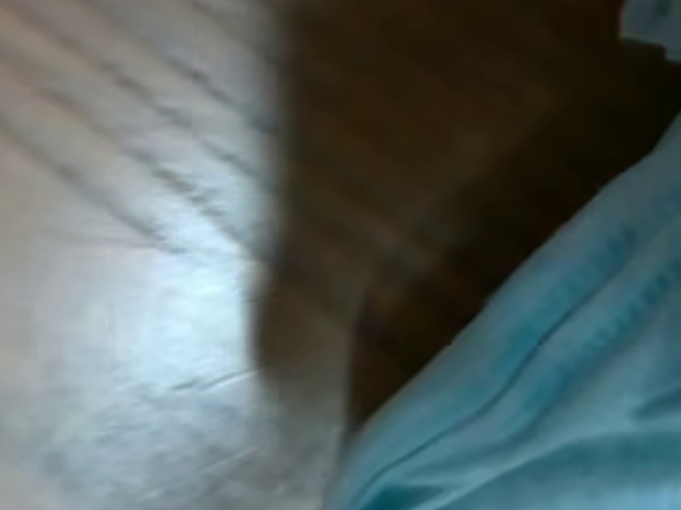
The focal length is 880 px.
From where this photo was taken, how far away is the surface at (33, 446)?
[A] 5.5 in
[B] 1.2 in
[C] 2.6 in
[A]
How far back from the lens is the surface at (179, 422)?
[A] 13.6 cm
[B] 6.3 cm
[A]
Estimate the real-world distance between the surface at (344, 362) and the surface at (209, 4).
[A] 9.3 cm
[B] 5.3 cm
[B]
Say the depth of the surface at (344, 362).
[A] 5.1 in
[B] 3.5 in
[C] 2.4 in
[A]
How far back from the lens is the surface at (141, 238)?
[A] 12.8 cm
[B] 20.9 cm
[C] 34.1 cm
[A]
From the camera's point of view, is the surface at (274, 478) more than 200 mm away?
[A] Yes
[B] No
[B]
